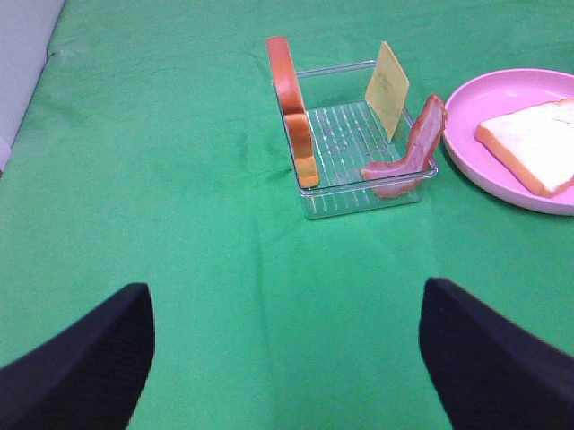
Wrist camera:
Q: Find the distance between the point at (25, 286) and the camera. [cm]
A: 42.1cm
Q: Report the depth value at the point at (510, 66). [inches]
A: 23.2in
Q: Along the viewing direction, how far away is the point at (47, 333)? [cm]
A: 38.8cm
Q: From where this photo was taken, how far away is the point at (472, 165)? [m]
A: 0.473m
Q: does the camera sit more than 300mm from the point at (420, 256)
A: Yes
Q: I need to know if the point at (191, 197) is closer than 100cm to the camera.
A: Yes
